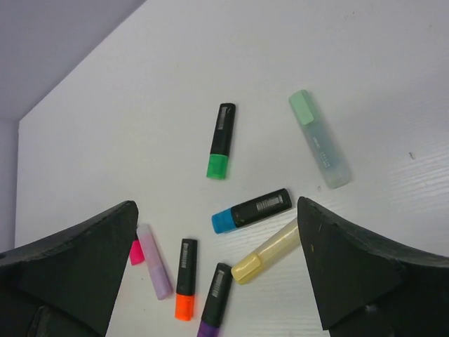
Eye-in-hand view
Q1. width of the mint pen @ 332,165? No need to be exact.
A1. 0.02 m

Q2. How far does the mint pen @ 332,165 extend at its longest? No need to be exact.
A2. 0.11 m

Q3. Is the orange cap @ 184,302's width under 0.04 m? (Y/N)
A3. Y

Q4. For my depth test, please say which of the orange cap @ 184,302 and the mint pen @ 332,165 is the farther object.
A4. the orange cap

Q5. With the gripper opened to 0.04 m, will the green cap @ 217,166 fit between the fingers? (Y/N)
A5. Y

